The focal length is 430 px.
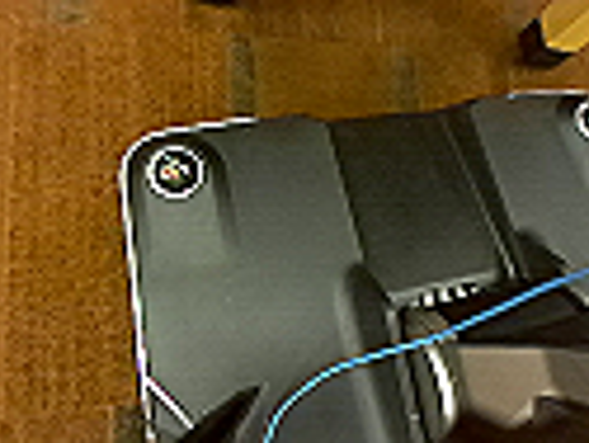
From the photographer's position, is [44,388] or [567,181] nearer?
[567,181]

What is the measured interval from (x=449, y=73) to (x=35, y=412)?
0.93m

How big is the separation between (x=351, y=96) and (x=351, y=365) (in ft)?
1.86

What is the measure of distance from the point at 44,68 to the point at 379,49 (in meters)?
0.60

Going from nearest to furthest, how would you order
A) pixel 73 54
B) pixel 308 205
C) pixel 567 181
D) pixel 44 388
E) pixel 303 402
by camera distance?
pixel 303 402 → pixel 308 205 → pixel 567 181 → pixel 44 388 → pixel 73 54

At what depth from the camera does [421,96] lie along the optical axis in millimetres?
846

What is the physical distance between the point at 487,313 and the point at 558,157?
305 millimetres

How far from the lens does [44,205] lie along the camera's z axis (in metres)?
0.70

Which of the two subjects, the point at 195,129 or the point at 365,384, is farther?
the point at 195,129

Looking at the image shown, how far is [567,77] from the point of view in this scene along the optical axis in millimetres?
921

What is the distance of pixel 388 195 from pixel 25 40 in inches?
26.19

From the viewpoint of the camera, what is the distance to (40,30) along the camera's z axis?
29.66 inches

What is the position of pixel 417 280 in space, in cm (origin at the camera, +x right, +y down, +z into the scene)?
(13.5, 6.5, 46.0)

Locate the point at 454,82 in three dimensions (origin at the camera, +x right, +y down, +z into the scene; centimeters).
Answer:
(33.4, -29.0, 86.6)

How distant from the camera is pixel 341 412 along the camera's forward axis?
39.4cm

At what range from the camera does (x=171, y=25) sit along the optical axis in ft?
2.59

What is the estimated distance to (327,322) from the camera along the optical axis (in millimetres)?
418

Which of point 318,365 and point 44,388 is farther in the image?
point 44,388

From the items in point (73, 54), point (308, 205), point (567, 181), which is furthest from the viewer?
point (73, 54)

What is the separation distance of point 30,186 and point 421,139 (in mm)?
597

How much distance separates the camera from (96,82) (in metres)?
0.75

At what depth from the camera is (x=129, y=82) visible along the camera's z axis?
2.476ft

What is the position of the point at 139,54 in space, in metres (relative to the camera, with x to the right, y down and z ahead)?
(-0.268, -0.291, 0.768)
